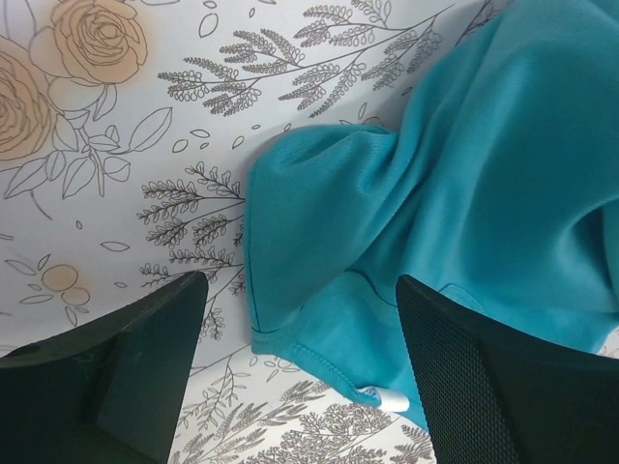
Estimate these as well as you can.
Query: Estimate depth: the spot at (386, 148).
Result: About 13.5 centimeters
Query: which is nearer, the spot at (503, 304) or the spot at (448, 317)
Result: The spot at (448, 317)
Query: What's the distance to the spot at (580, 129) from the camera position?
Result: About 11.3 centimeters
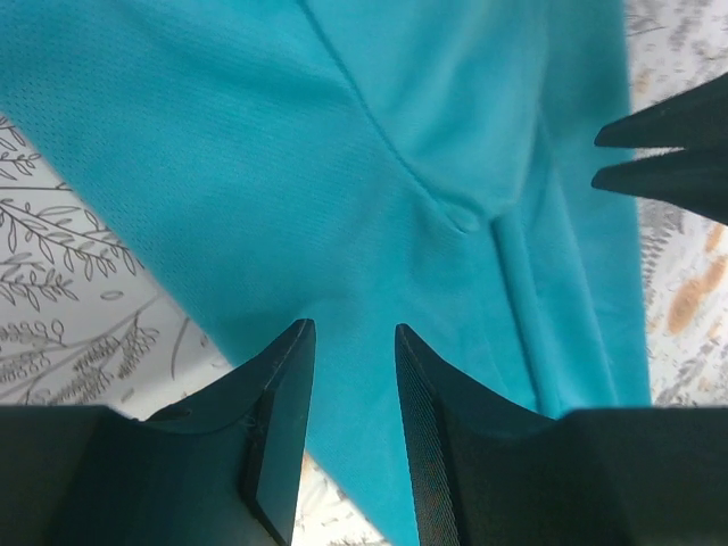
Query: Estimate depth: the spot at (605, 180).
Result: About 16.9 centimeters
Query: which is nearer, the spot at (367, 513) or the spot at (35, 286)
Result: The spot at (35, 286)
Query: What's the distance to the spot at (345, 365) from the camera position?
Result: About 18.5 centimeters
